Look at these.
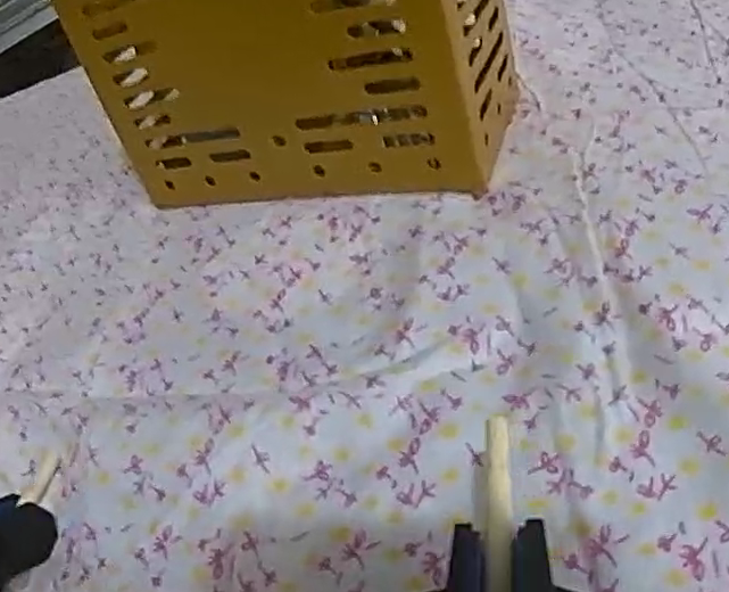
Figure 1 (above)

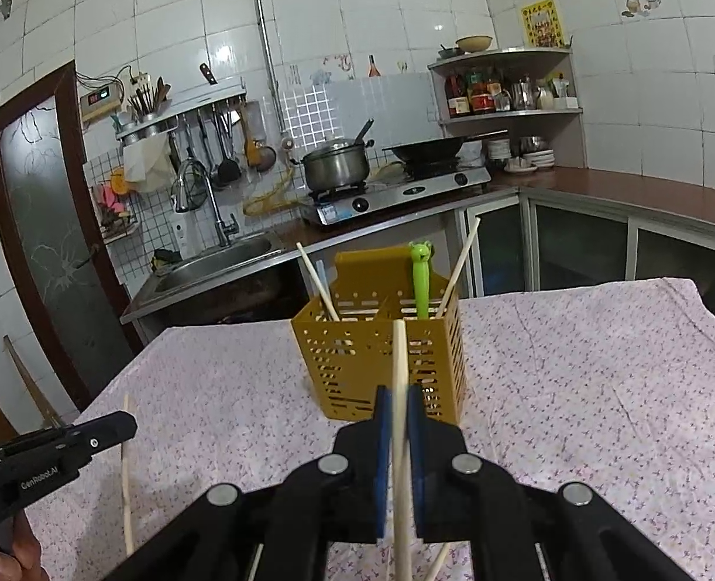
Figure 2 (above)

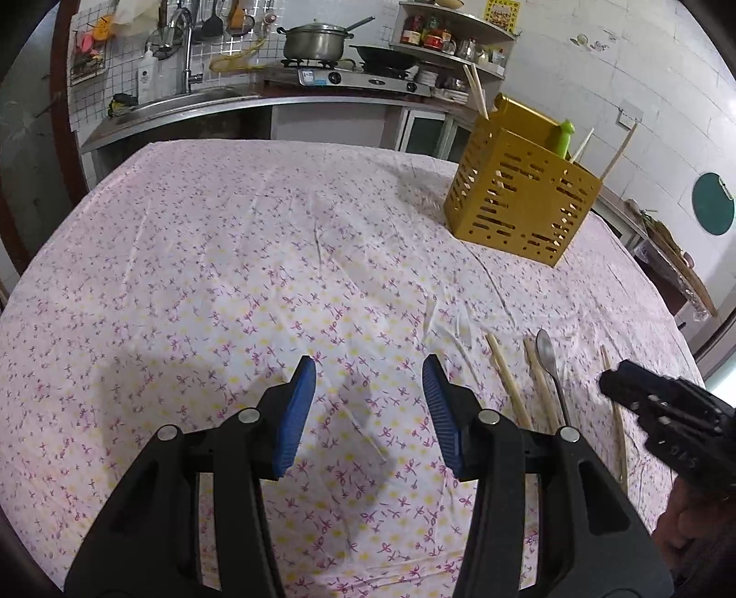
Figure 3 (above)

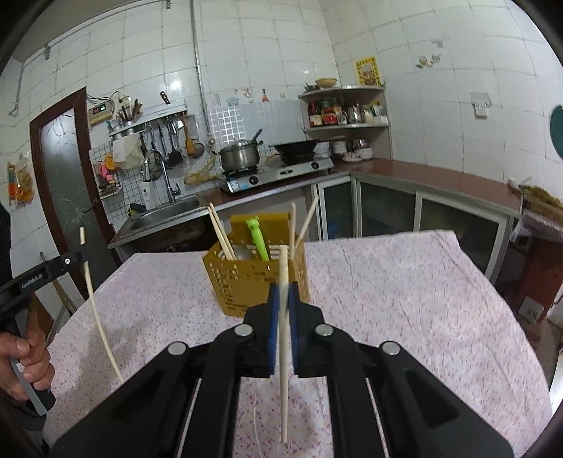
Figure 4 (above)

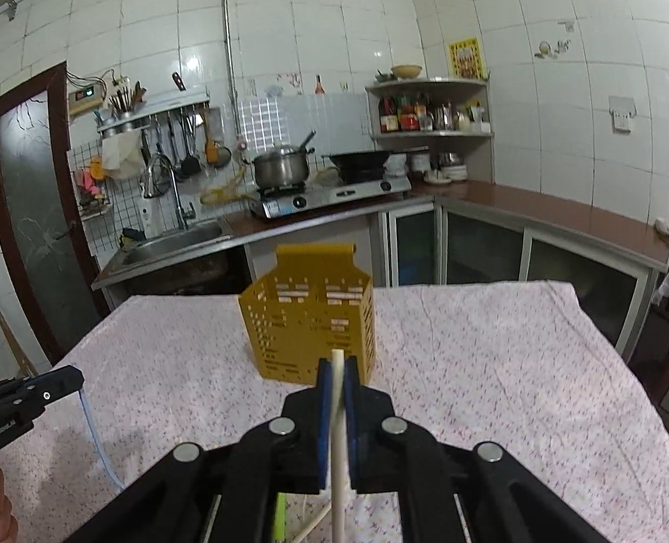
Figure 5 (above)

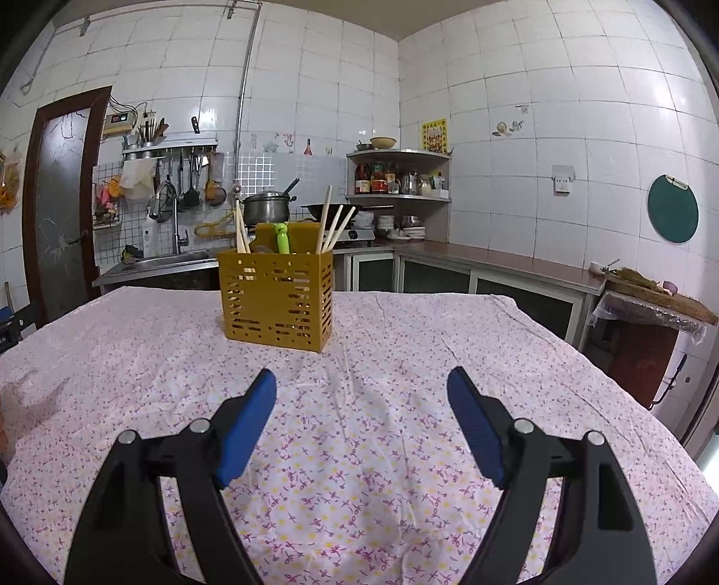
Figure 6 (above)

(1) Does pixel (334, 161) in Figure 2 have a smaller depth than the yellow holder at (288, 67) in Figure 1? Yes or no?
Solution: no
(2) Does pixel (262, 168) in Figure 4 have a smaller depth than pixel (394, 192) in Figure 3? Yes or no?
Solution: no
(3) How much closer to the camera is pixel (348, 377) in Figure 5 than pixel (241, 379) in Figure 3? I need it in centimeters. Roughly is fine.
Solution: 4 cm
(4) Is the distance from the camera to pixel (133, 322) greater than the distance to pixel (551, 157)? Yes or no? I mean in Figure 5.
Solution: no
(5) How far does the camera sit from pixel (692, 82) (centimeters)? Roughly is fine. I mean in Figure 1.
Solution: around 25 cm
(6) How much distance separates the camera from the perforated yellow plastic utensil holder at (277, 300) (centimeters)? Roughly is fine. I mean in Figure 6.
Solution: around 35 cm
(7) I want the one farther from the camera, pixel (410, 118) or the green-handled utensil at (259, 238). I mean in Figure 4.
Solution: pixel (410, 118)
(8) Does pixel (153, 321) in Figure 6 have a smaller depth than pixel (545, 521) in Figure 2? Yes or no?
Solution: no
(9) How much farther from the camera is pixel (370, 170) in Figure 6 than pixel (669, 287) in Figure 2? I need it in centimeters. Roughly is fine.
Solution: 145 cm
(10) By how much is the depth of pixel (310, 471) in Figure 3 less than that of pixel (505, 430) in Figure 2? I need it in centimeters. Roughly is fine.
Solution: 19 cm
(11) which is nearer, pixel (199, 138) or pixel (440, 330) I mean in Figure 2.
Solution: pixel (440, 330)
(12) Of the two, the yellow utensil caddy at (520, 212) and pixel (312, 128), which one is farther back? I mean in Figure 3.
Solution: pixel (312, 128)
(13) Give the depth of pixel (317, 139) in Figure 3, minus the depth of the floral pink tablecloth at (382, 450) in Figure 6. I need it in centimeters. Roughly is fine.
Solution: 75 cm
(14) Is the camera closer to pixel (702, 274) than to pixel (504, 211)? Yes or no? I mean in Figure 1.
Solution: yes
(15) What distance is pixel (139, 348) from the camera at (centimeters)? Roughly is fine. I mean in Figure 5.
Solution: around 49 cm
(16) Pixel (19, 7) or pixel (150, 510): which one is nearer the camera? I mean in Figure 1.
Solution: pixel (150, 510)
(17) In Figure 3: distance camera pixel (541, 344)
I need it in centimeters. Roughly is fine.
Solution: around 21 cm
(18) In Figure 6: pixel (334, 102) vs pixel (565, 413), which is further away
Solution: pixel (334, 102)
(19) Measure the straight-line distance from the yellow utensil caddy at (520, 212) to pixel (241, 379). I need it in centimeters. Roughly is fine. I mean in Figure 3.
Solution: around 30 cm
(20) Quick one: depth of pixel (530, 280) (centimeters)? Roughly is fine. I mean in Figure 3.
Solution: around 27 cm
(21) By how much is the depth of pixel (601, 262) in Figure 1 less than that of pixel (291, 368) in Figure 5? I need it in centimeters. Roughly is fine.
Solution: 19 cm
